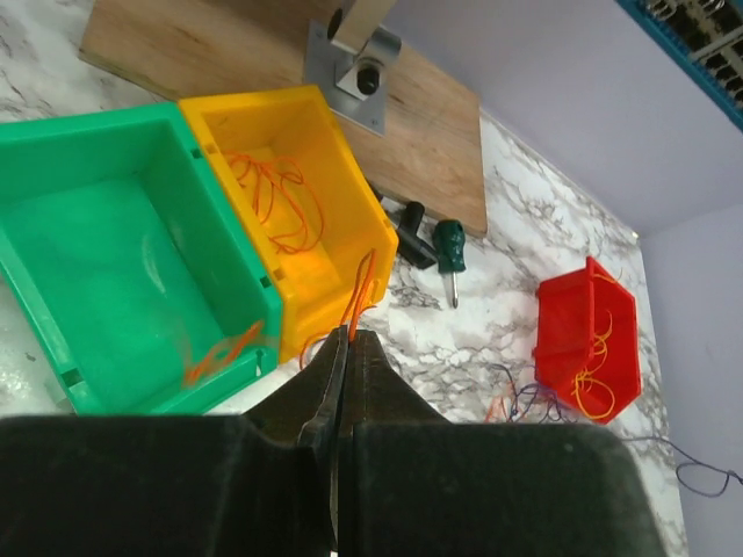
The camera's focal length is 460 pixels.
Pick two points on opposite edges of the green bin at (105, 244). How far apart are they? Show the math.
Actual size ≈ 11.8 cm
Edge pixels: (24, 308), (228, 204)
Size in pixels = √((228 − 24)² + (308 − 204)²) = 229 px
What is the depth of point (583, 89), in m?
0.633
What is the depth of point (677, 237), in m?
0.885
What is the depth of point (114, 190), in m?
0.311
